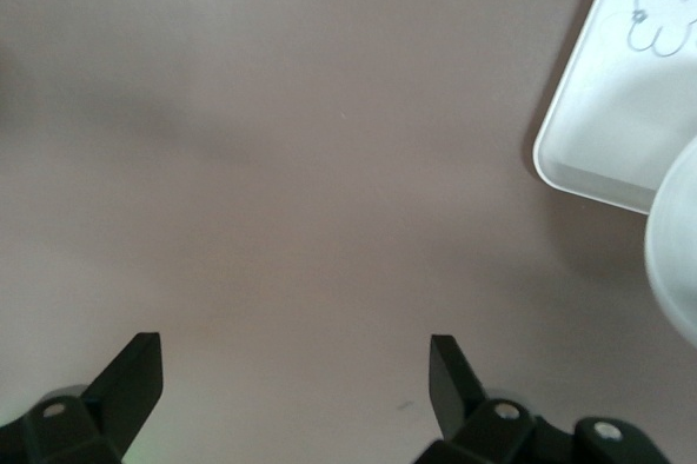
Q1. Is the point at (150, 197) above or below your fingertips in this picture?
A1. above

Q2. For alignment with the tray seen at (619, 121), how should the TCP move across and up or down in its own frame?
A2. 253 millimetres to the right, 99 millimetres up

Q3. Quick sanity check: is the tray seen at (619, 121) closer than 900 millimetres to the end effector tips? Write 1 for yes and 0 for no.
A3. 1

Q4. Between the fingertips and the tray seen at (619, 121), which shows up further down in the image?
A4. the fingertips

